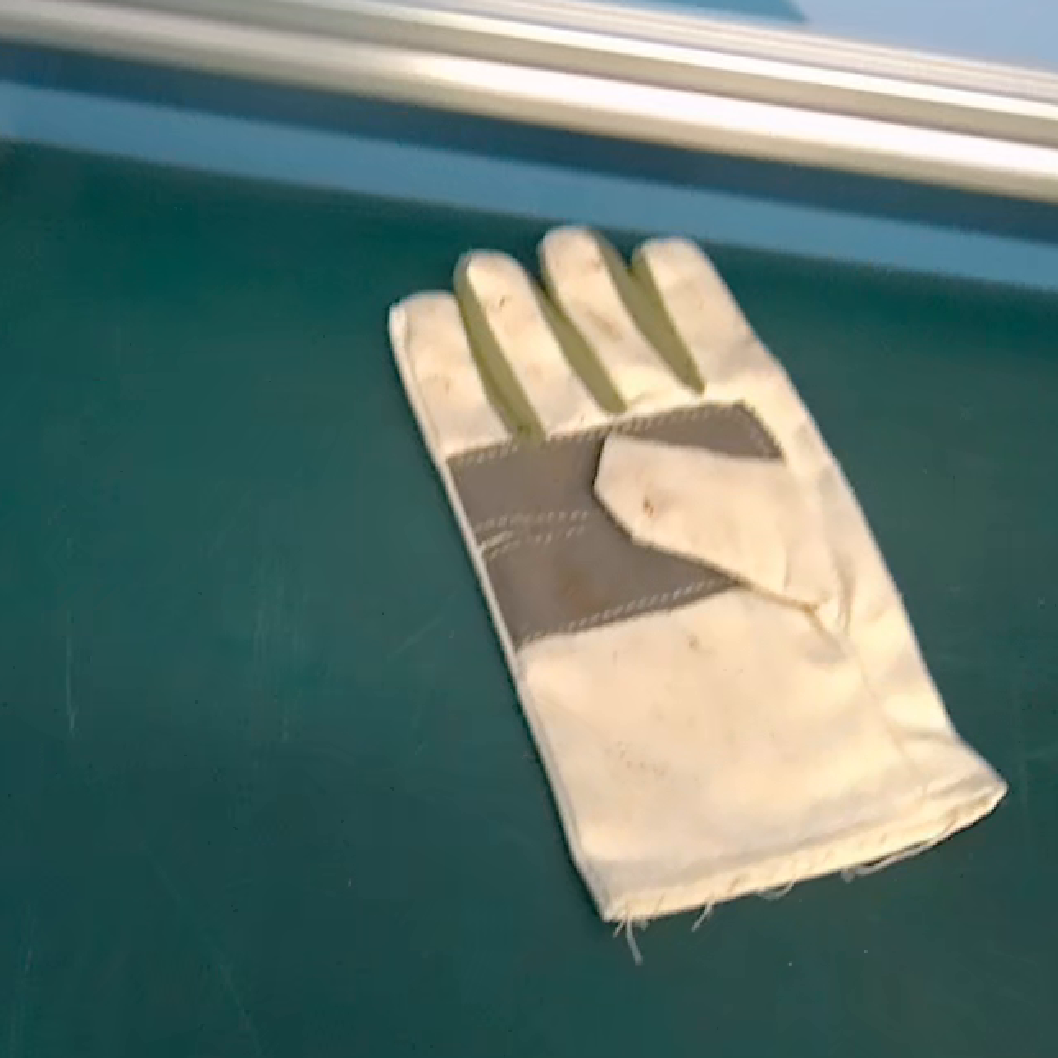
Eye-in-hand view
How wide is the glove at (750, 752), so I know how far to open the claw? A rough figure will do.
5 in.
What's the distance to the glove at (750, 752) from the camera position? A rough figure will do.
13 in.
